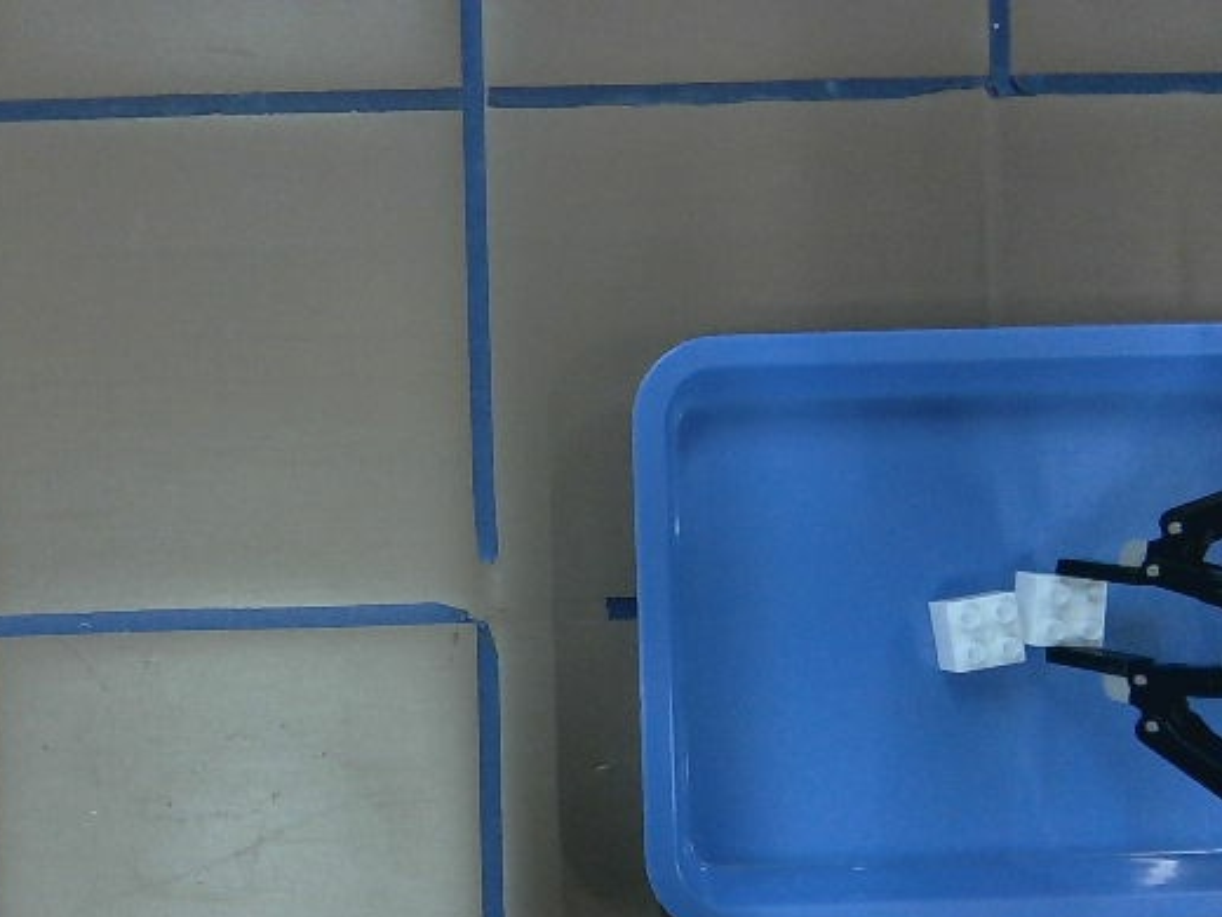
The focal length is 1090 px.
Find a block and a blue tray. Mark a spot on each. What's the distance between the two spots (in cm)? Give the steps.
Block: pixel (976, 628), depth: about 48.8 cm
Blue tray: pixel (835, 480), depth: about 50.8 cm
Difference in the image plane: about 8.8 cm
Depth difference = 50.8 - 48.8 = 2.0 cm
Distance = sqrt(difference in the image plane^2 + depth difference^2) = sqrt(8.8^2 + 2.0^2) = 9.0 cm
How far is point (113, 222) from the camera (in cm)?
51.2
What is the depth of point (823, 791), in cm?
51.0
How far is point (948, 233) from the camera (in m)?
0.509
